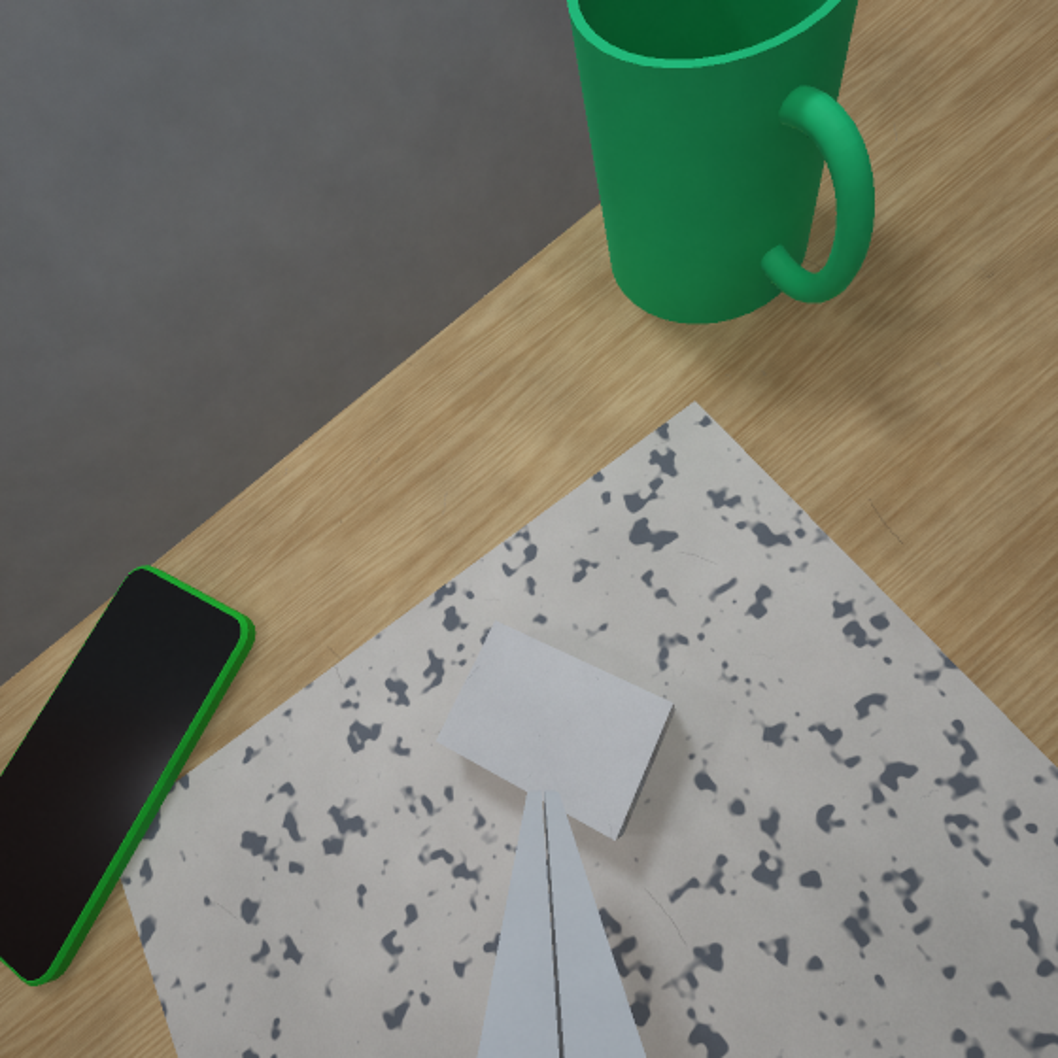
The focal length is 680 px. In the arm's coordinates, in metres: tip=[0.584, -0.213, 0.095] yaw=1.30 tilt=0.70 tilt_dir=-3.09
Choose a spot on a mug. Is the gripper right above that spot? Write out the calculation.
Mug: at (722, 150)
Going straight down, the gripper lands at: (562, 795)
Gap right in the picture ≈ 0.060 m
Gap up in the picture ≈ 0.176 m
Picture right, in the arm's axes = (cos(yaw), sin(yaw)) = (cos(1.30), sin(1.30)) = (0.267, 0.964)
Picture up, in the arm's axes = (-sin(yaw), cos(yaw)) = (-0.964, 0.267)
Move = gap right × picture right + gap up × picture up = 0.060 × (0.267, 0.964) + 0.176 × (-0.964, 0.267) = (-0.154, 0.105) m
New position = tip + move = (0.584, -0.213) + (-0.154, 0.105) = (0.430, -0.108) m
Length of the move = √((-0.154)² + 0.105²) = 0.186 m
Lined up (within 0.02 m)? 0.186 ≥ 0.02, so no
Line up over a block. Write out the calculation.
Block: at (558, 728)
Going straight down, the gripper lands at: (562, 795)
Gap right in the picture ≈ -0.001 m
Gap up in the picture ≈ 0.019 m
Picture right, in the arm's axes = (cos(yaw), sin(yaw)) = (cos(1.30), sin(1.30)) = (0.267, 0.964)
Picture up, in the arm's axes = (-sin(yaw), cos(yaw)) = (-0.964, 0.267)
Move = gap right × picture right + gap up × picture up = -0.001 × (0.267, 0.964) + 0.019 × (-0.964, 0.267) = (-0.019, 0.004) m
New position = tip + move = (0.584, -0.213) + (-0.019, 0.004) = (0.565, -0.209) m
Length of the move = √((-0.019)² + 0.004²) = 0.019 m
Lined up to begin with (within 0.02 m)? 0.019 < 0.02, so yes
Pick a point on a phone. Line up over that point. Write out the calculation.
Phone: at (106, 760)
Going straight down, the gripper lands at: (562, 795)
Gap right in the picture ≈ -0.178 m
Gap up in the picture ≈ 0.010 m
Picture right, in the arm's axes = (cos(yaw), sin(yaw)) = (cos(1.30), sin(1.30)) = (0.267, 0.964)
Picture up, in the arm's axes = (-sin(yaw), cos(yaw)) = (-0.964, 0.267)
Move = gap right × picture right + gap up × picture up = -0.178 × (0.267, 0.964) + 0.010 × (-0.964, 0.267) = (-0.057, -0.169) m
New position = tip + move = (0.584, -0.213) + (-0.057, -0.169) = (0.527, -0.382) m
Length of the move = √((-0.057)² + (-0.169)²) = 0.178 m
Lined up to begin with (within 0.02 m)? 0.178 ≥ 0.02, so no
